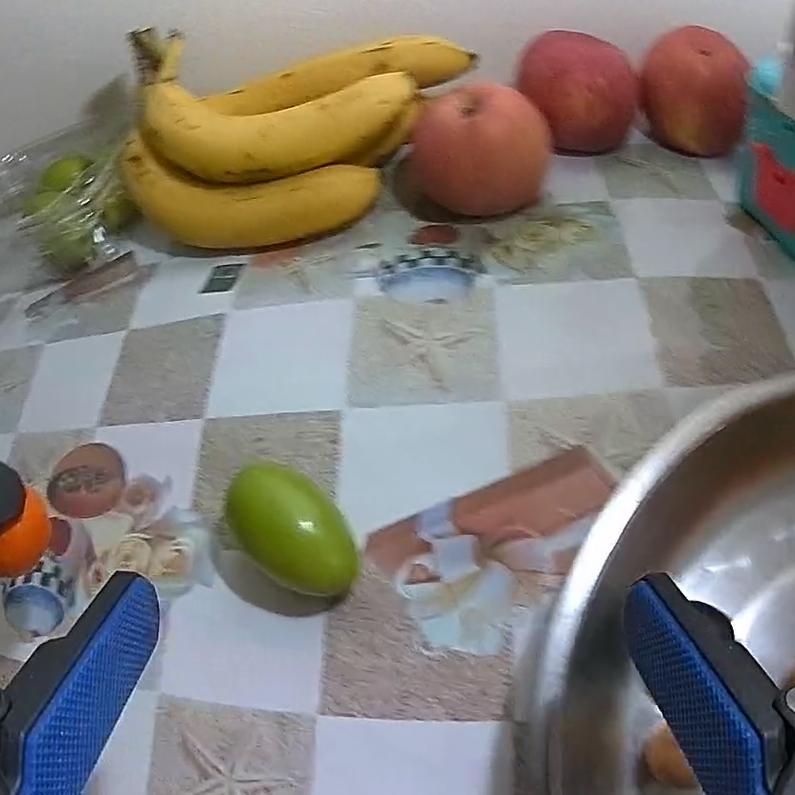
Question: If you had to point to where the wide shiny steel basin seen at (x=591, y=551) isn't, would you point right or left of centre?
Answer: left

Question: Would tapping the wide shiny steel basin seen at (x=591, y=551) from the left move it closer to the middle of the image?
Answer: no

